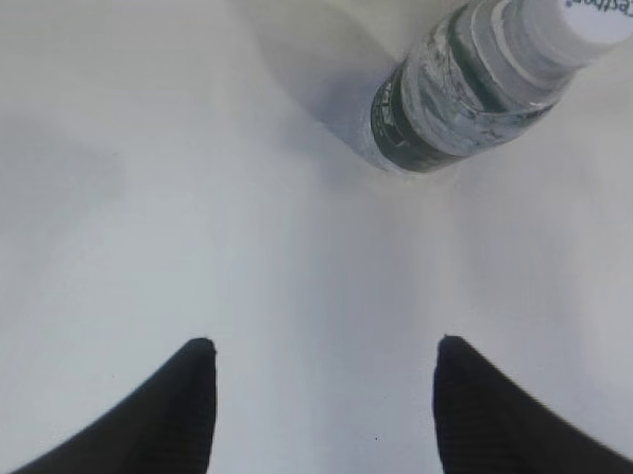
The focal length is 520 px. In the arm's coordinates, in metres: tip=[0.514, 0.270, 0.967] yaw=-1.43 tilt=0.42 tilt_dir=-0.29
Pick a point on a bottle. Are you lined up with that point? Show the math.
Bottle: pixel (499, 63)
Spot straight below the gripper: (263, 295)
Error right in the picture ≈ 0.069 m
Error up in the picture ≈ 0.092 m
Picture right, in the arm's axes = (cos(yaw), sin(yaw)) = (cos(-1.43), sin(-1.43)) = (0.140, -0.990)
Picture up, in the arm's axes = (-sin(yaw), cos(yaw)) = (0.990, 0.140)
Move = error right × picture right + error up × picture up = 0.069 × (0.140, -0.990) + 0.092 × (0.990, 0.140) = (0.101, -0.055) m
New position = tip + move = (0.514, 0.270) + (0.101, -0.055) = (0.615, 0.215) m
Length of the move = √(0.101² + (-0.055)²) = 0.115 m
Lined up (within 0.02 m)? 0.115 ≥ 0.02, so no
